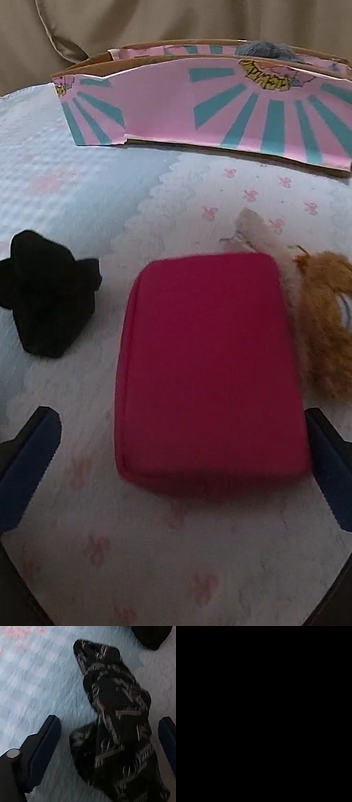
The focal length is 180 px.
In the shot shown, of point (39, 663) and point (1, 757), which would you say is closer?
point (1, 757)

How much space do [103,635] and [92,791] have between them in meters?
0.13

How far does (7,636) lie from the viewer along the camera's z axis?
0.14 m

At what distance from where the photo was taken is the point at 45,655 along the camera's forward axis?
134 millimetres

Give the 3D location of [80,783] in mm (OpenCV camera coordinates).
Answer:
(-6, 48, 115)

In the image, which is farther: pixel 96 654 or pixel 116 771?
pixel 96 654

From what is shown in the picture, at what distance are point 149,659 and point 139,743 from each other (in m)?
0.08

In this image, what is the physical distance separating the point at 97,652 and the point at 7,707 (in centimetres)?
7.8

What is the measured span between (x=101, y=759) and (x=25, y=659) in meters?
0.10

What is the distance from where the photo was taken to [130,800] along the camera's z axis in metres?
0.10

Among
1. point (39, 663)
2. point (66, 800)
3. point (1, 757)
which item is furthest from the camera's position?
point (39, 663)

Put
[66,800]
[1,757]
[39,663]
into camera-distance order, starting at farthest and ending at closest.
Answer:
[39,663] → [66,800] → [1,757]

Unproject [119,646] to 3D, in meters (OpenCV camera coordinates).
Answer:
(0.026, -0.057, 0.141)

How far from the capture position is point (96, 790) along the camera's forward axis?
114 mm

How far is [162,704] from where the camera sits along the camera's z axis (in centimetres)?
12.9

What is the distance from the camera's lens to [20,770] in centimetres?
7.6

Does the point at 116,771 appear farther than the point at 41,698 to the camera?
No

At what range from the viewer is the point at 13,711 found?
0.12 metres

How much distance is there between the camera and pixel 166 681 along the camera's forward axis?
135 mm

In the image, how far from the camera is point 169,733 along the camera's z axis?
0.305 feet

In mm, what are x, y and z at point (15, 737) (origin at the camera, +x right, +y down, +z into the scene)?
(-53, 19, 120)

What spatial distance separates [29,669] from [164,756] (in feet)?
0.40

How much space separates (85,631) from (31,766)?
0.388 ft
